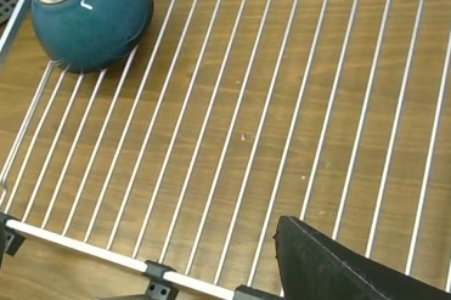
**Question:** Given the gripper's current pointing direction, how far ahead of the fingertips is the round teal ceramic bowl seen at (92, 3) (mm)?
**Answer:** Approximately 295 millimeters

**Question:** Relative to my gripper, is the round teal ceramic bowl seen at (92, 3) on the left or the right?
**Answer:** Left

